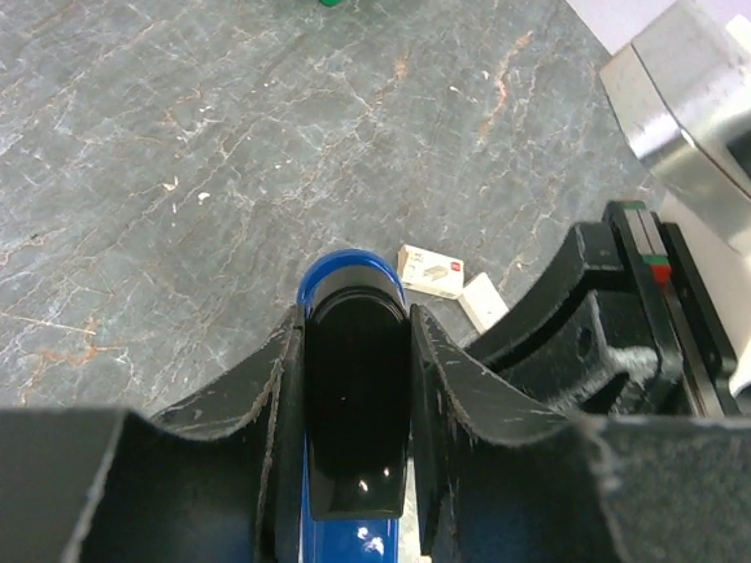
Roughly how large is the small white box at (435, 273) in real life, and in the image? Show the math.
Real span ≈ 5.5 cm
Opposite edges: (398, 264), (462, 280)
Span in pixels = √((462 − 398)² + (280 − 264)²) = 66 px
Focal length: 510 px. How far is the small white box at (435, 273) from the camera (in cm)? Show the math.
Distance = focal length × real span ÷ span in pixels = 510 × 5.5 ÷ 66 = 42.5 cm
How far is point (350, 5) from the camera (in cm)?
49.3
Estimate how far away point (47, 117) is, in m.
0.36
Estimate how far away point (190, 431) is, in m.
0.07
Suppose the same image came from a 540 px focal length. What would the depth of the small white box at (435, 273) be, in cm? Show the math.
Distance = focal length × real span ÷ span in pixels = 540 × 5.5 ÷ 66 = 45.0 cm
